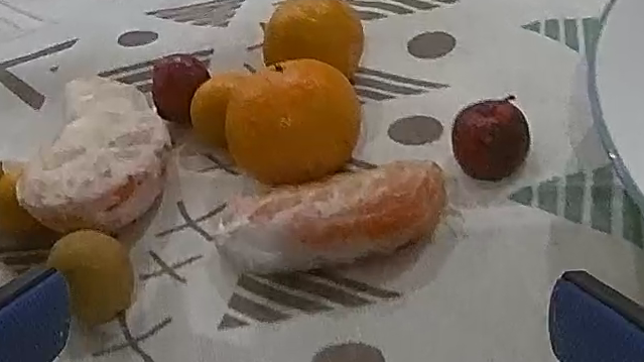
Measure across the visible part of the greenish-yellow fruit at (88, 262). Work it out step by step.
Physical span ≈ 2.9 cm
Opposite edges: (73, 231), (118, 319)
Span in the image = √((118 − 73)² + (319 − 231)²) = 99 px
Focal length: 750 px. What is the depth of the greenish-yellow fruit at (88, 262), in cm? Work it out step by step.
Depth = focal length × physical span ÷ span in the image = 750 × 2.9 ÷ 99 = 22.0 cm
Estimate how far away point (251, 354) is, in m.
0.19
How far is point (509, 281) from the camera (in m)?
0.20
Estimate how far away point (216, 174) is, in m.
0.26
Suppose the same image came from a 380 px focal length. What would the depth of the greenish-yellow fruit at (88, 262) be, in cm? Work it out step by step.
Depth = focal length × physical span ÷ span in the image = 380 × 2.9 ÷ 99 = 11.1 cm
